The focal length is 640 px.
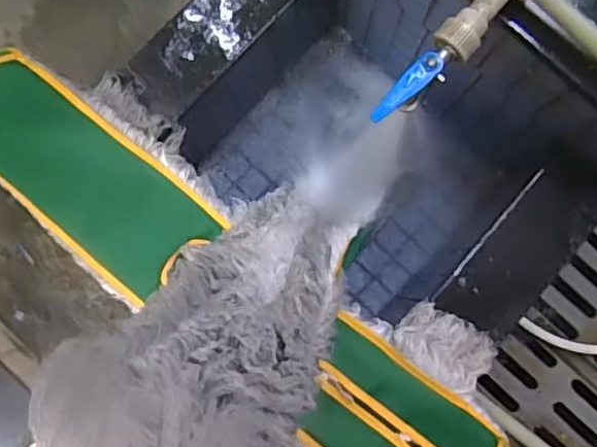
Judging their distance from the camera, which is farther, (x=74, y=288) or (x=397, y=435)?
(x=74, y=288)

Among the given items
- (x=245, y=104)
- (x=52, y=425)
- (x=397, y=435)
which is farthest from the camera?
(x=245, y=104)

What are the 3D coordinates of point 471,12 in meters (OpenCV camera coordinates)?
(0.168, -0.205, 0.598)

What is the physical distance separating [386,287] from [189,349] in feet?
2.20

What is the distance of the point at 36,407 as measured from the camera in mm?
465

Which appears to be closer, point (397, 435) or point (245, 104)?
point (397, 435)

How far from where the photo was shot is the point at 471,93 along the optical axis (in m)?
0.97

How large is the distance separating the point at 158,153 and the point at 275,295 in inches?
11.75

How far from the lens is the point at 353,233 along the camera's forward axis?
85.0 cm

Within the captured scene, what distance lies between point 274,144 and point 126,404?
75.4 cm

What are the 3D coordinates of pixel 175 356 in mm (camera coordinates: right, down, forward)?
(-99, 107, 531)

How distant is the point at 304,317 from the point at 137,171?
387 millimetres

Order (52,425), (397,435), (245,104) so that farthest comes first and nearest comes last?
(245,104) → (397,435) → (52,425)

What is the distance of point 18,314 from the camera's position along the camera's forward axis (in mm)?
1136

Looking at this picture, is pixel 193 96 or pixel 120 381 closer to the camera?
pixel 120 381

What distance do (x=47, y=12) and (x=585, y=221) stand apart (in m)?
0.99

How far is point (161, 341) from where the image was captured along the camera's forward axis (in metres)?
0.54

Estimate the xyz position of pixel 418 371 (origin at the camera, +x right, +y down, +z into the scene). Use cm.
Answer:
(15.3, 18.6, 82.1)

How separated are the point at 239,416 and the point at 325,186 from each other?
19.93 inches

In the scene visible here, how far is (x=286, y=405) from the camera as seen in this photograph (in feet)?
1.79

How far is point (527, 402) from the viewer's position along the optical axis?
1.18 m

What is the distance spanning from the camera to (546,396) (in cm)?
118.2

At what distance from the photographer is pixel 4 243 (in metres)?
1.14
